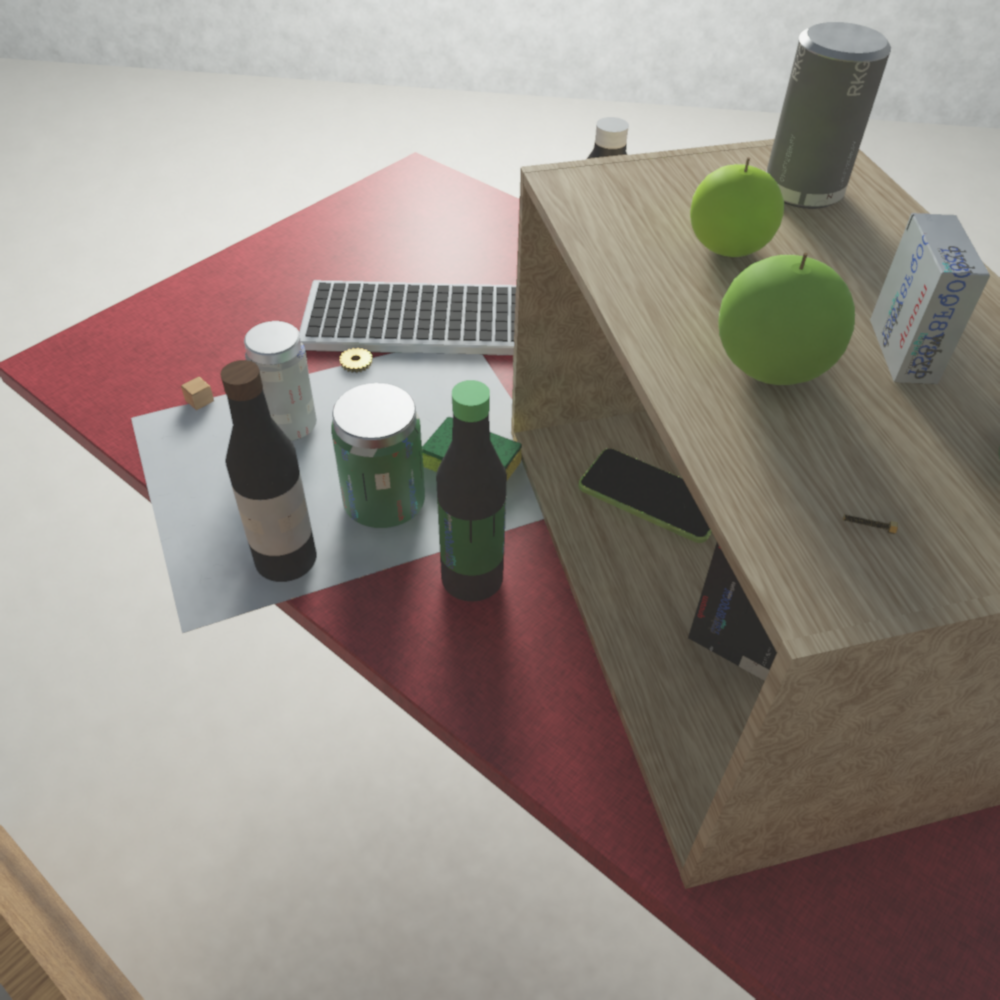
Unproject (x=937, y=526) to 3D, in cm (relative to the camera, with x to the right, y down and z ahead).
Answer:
(24.4, 1.5, 50.7)

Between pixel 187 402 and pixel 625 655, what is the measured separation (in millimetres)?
574

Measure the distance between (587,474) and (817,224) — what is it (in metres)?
0.332

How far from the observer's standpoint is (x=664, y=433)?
0.560 metres

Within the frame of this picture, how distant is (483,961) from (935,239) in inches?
48.15

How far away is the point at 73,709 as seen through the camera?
5.412 feet

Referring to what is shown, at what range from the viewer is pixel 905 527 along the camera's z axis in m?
0.506

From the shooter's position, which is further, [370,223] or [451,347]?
[370,223]

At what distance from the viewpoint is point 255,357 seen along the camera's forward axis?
90.6 centimetres

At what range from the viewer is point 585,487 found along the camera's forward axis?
92.6 centimetres

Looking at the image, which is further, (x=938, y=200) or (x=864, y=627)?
(x=938, y=200)

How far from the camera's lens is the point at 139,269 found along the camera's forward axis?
2597mm

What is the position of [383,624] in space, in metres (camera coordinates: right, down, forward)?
(-0.107, 0.114, 0.832)

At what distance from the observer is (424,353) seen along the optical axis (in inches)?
43.24

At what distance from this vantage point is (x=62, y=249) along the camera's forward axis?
2659 mm

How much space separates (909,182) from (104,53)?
2996 mm

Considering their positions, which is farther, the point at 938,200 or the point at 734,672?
the point at 938,200
